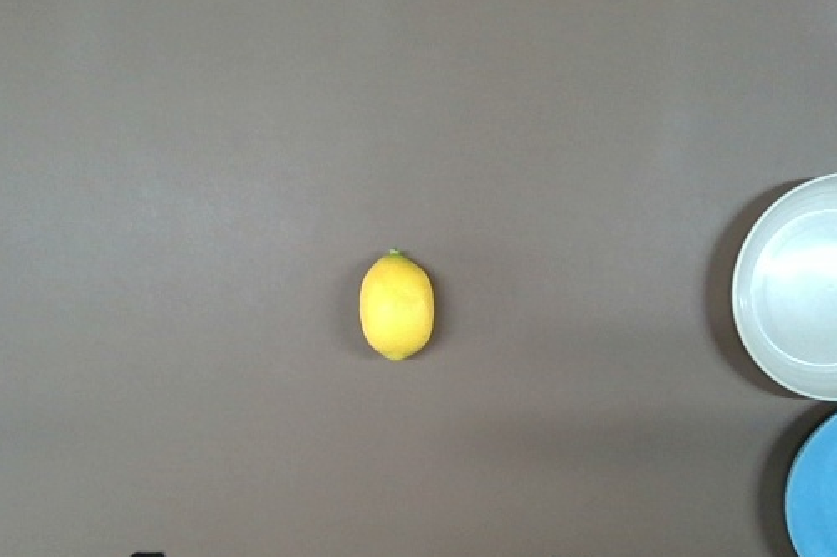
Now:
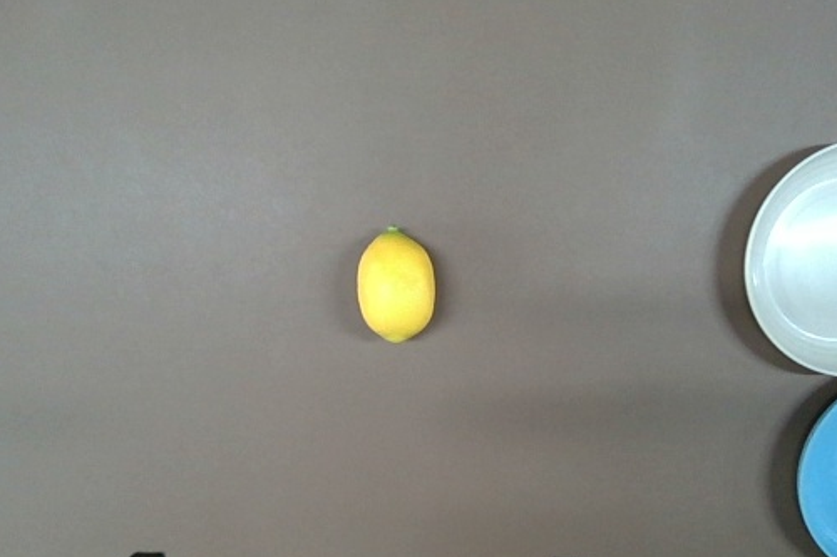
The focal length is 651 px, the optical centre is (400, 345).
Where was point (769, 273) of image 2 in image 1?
[755, 300]
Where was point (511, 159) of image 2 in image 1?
[508, 187]
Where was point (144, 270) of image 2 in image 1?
[156, 287]
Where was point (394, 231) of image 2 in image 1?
[395, 254]
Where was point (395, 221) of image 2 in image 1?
[397, 244]
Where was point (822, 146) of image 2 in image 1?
[806, 179]
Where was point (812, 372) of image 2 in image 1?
[799, 396]
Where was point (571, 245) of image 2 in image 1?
[566, 269]
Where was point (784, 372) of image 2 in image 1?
[771, 395]
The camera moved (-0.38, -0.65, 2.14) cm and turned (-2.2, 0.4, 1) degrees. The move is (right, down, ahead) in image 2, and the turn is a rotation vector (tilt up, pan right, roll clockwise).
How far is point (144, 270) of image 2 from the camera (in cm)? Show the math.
Match in image 1: (156, 287)
Lens distortion: small
Without the rotation = (156, 287) rotated by (2.2, -0.4, -1) degrees = (149, 266)
Parallax in x = 149 - 144 = 5 px, too small to triangulate
Depth by eye ≈ 55.7 cm
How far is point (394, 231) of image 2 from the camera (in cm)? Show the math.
Match in image 1: (395, 254)
Lens distortion: small
Without the rotation = (395, 254) rotated by (2.2, -0.4, -1) degrees = (389, 228)
Parallax in x = 389 - 394 = -5 px, too small to triangulate
Depth by eye ≈ 53.5 cm
